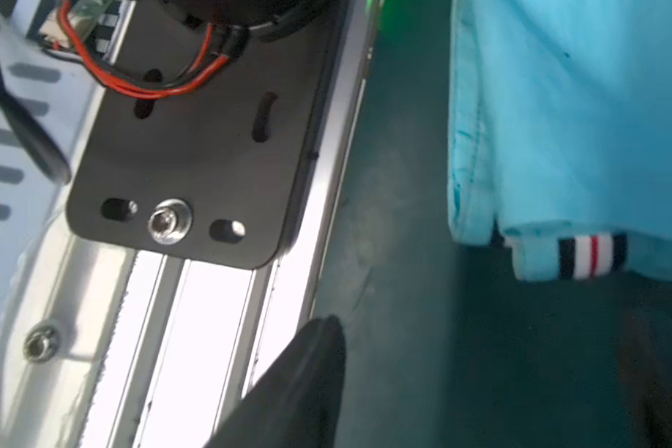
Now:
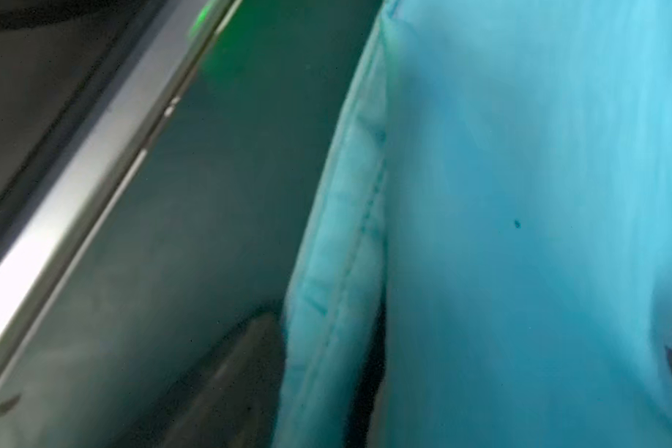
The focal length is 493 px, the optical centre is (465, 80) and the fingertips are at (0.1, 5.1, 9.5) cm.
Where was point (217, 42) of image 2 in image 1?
[382, 11]
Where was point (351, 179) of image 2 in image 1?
[465, 58]
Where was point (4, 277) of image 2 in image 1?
[325, 148]
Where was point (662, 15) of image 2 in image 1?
out of view
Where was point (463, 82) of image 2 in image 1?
out of view
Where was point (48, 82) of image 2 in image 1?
[312, 55]
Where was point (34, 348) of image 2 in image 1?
[346, 176]
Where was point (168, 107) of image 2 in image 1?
[368, 54]
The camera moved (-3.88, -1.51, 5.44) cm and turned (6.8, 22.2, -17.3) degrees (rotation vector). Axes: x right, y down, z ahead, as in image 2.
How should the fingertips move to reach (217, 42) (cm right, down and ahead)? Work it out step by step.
In image 1: (382, 11)
Lens distortion: small, but non-square pixels can throw off triangulation
Estimated depth ≈ 10.4 cm
Right of the camera = (x - centre x) × depth / focal length = (217 - 465) × 10.4 / 493 = -5.2 cm
Down from the camera = (y - centre y) × depth / focal length = (42 - 80) × 10.4 / 493 = -0.8 cm
From the fingertips = (right, down, depth) - fingertips = (-5.2, -0.8, 10.4) - (0.1, 5.1, 9.5) = (-5.3, -5.9, 0.9) cm
Is that point where the fingertips would close? no
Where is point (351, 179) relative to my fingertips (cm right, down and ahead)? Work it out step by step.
In image 1: (465, 58)
Lens distortion: small, but non-square pixels can throw off triangulation
Estimated depth ≈ 10.6 cm
Right of the camera = (x - centre x) × depth / focal length = (351 - 465) × 10.6 / 493 = -2.5 cm
Down from the camera = (y - centre y) × depth / focal length = (179 - 80) × 10.6 / 493 = 2.1 cm
From the fingertips = (right, down, depth) - fingertips = (-2.5, 2.1, 10.6) - (0.1, 5.1, 9.5) = (-2.6, -3.0, 1.1) cm
Is that point where the fingertips would close? no
